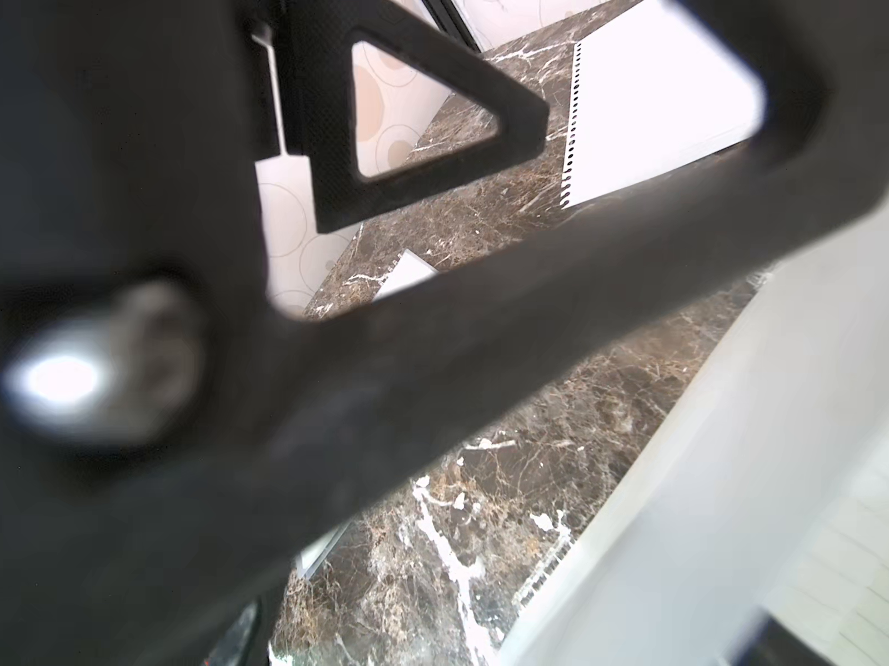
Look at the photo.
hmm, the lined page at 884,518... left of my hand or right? right
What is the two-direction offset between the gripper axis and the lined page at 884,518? right by 15.3 cm; down by 3.0 cm
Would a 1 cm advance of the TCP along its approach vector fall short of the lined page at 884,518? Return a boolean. true
